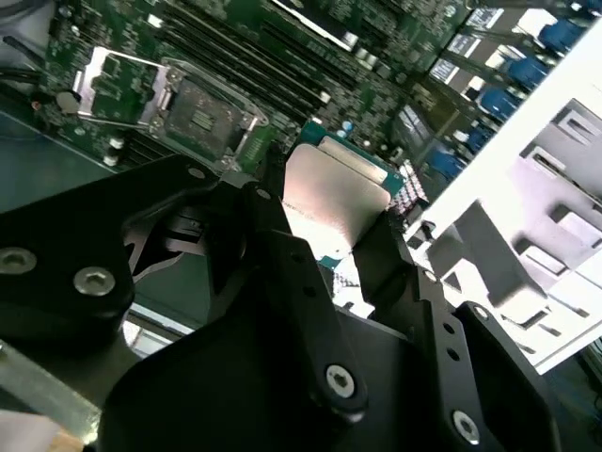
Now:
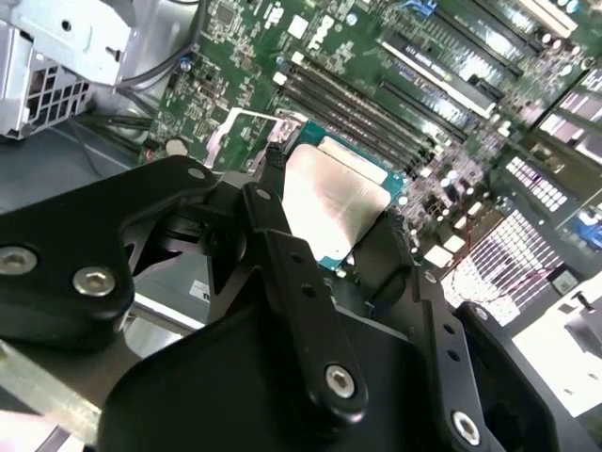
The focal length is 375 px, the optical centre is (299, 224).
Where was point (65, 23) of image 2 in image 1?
out of view
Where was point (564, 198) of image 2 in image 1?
[427, 133]
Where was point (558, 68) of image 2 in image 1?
[442, 8]
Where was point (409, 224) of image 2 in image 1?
hidden
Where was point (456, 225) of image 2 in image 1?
hidden
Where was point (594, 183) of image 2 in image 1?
[448, 112]
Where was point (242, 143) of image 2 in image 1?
[134, 96]
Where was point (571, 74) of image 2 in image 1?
[457, 16]
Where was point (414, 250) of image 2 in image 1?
hidden
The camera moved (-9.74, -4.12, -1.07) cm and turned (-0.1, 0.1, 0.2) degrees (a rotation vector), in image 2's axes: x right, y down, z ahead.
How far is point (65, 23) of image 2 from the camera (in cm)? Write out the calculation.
In image 1: out of view, so can't triangulate
Depth by eye: about 22.7 cm
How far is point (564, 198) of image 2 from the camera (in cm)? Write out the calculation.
In image 1: (427, 133)
Lens distortion: small
Corrected for the turn = (427, 133) rotated by (0.1, -0.1, -0.2) degrees = (426, 132)
Shift in x = 426 - 564 = -138 px
Pixels from centre = 426 - 299 = 127 px
Depth = (focal length * move right - pixels from centre * move ahead) / shift = (375 * (-9.74) - 127 * (-1.07)) / (-138) = (-3652.5 - (-135.89)) / (-138) = -3516.61 / (-138) = 25.5 cm
